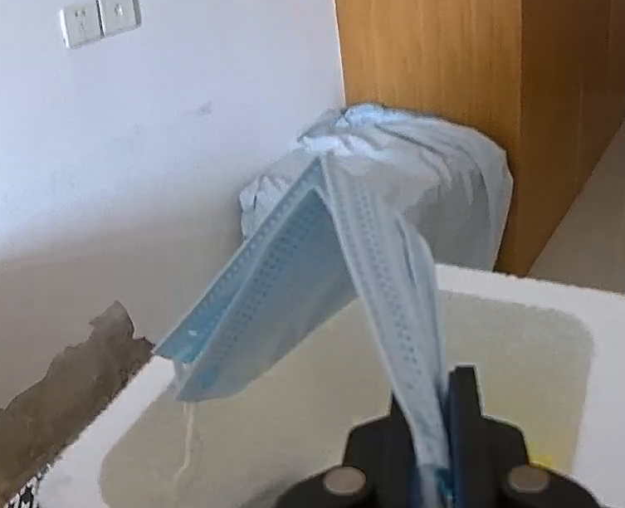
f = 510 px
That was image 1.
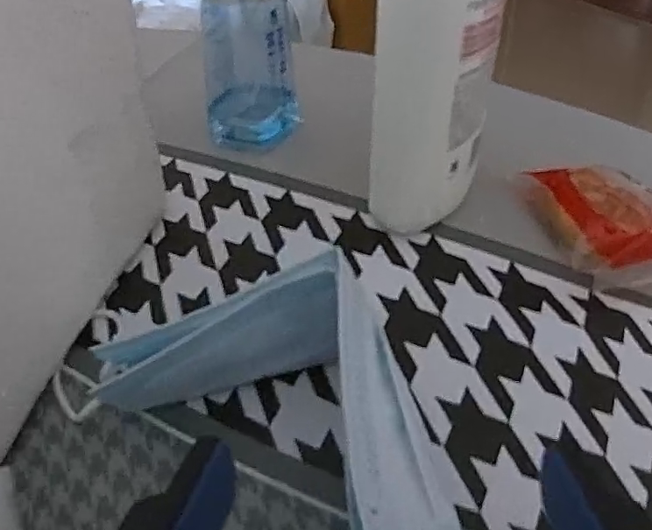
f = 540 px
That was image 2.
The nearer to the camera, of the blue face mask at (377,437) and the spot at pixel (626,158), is the blue face mask at (377,437).
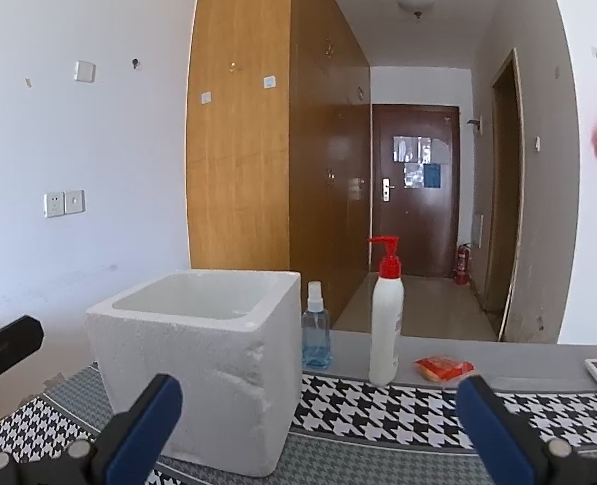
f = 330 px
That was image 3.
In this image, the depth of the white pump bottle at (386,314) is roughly 395 mm.
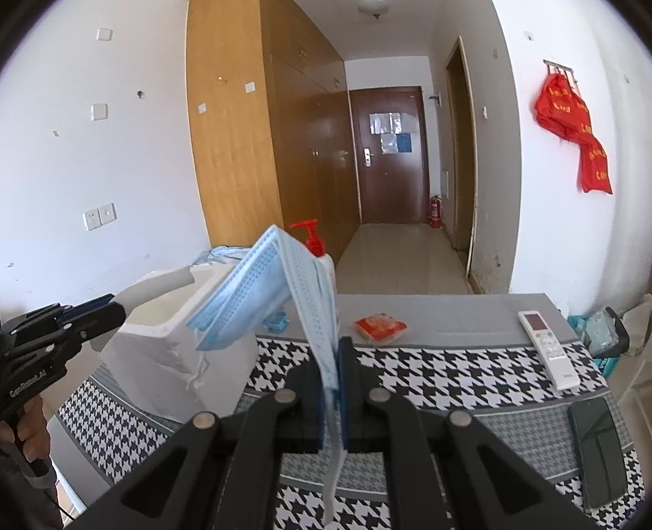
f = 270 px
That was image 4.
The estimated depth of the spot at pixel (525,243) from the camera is 1038 mm.
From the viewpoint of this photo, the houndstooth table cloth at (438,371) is 325 mm away.
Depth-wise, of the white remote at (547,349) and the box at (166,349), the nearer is the box.
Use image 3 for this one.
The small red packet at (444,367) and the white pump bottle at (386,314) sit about 121 mm from each other.
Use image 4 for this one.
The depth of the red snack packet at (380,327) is 403 mm.
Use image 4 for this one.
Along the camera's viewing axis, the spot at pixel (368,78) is 3019 mm out.
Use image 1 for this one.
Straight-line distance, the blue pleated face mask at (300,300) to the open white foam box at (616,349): 111 mm.
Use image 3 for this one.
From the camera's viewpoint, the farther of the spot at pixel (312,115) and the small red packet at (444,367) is the spot at pixel (312,115).
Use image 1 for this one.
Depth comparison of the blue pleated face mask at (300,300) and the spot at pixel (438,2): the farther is the spot at pixel (438,2).
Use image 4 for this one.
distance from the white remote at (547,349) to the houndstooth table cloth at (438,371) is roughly 187 mm
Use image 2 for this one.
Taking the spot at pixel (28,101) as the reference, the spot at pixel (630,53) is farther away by 2179 mm.
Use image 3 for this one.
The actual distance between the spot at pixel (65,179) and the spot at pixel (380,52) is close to 3274 mm.
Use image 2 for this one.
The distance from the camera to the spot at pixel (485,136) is 286 mm.
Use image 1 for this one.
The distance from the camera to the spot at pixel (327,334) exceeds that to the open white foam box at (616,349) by 92 mm.
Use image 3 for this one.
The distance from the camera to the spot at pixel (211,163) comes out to 1624 mm.
